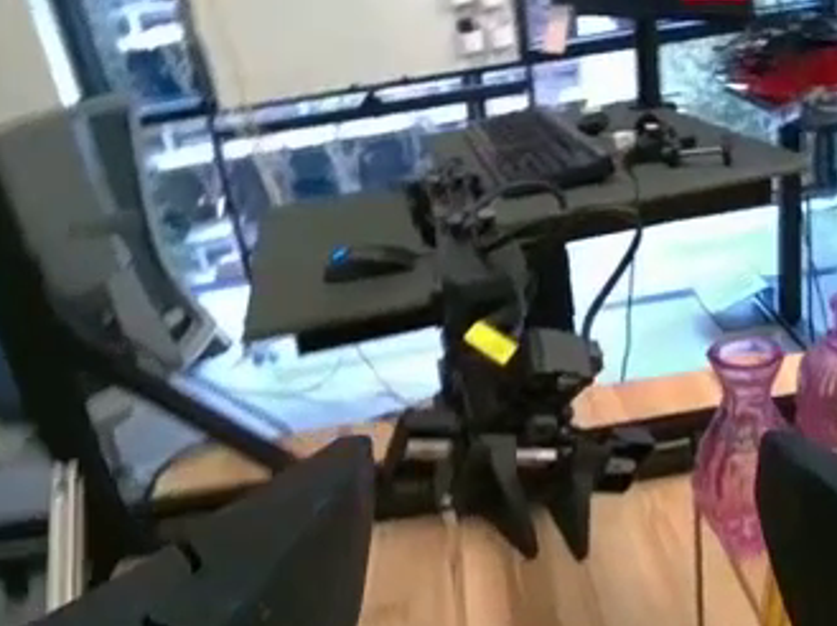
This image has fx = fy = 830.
How far must the arm move sideways so the gripper is aligned with the pink vase seen at <744, 360>? -> right: 4.5 inches
Along the line the hand is pointing, how far ahead of the fingertips does the pink vase seen at <744, 360> lie? -> 11.3 inches
